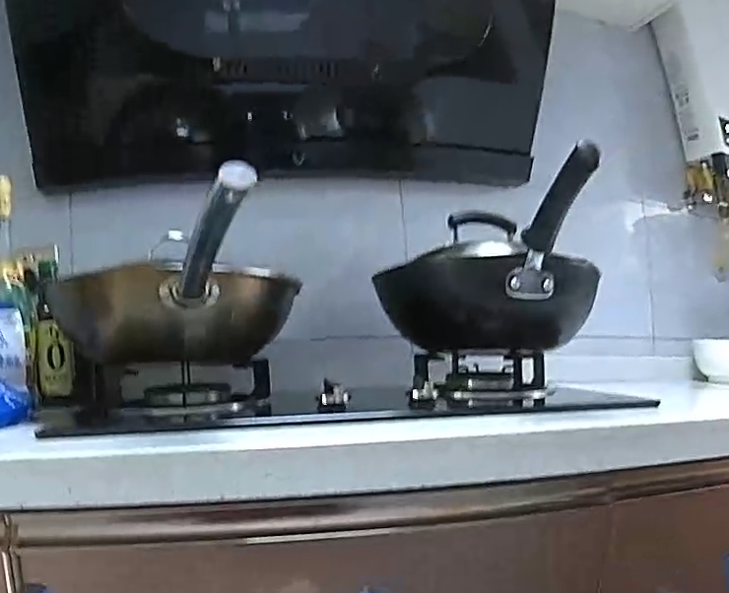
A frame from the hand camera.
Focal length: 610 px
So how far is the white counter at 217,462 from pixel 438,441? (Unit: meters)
~0.19 m

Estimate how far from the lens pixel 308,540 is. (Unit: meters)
~0.47 m

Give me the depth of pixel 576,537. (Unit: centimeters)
~54 cm

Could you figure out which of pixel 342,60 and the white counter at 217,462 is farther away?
Pixel 342,60

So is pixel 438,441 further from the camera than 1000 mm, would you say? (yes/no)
No

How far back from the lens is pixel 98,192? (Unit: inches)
~40 in

